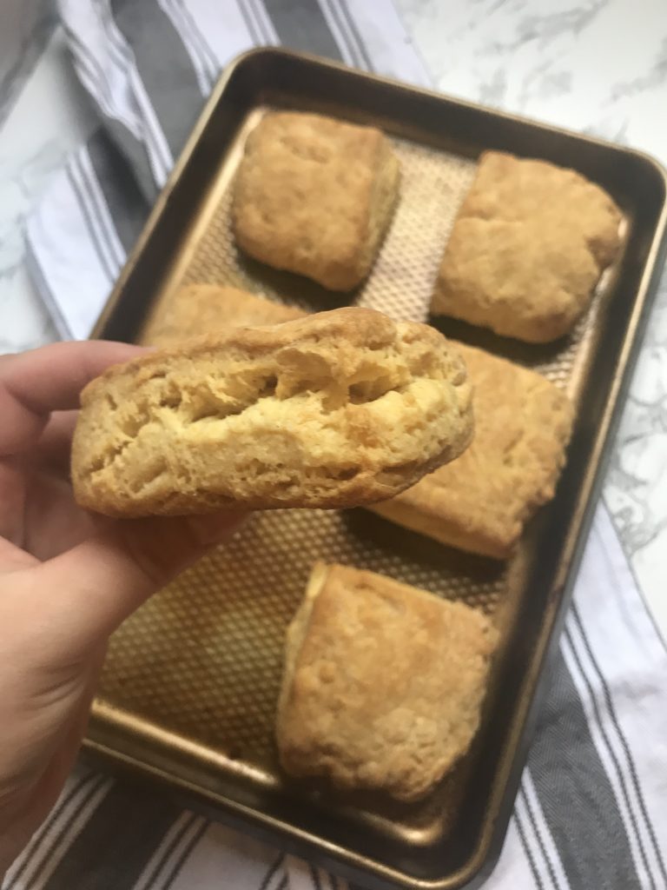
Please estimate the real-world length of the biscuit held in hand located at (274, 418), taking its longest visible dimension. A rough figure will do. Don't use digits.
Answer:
Eight centimetres
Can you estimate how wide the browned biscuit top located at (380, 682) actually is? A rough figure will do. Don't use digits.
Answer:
Six centimetres
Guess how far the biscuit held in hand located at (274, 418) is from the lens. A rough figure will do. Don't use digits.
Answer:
Twenty-five centimetres
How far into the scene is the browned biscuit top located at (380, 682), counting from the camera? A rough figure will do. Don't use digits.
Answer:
Thirty-three centimetres
